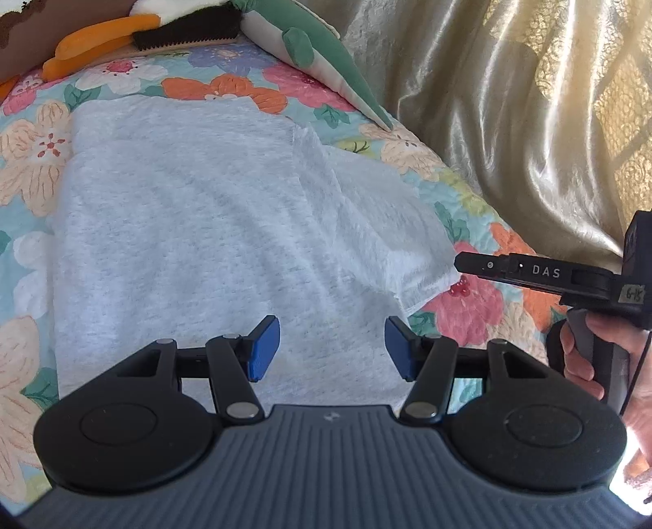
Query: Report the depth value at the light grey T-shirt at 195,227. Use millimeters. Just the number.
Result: 213
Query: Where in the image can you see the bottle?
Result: not in the image
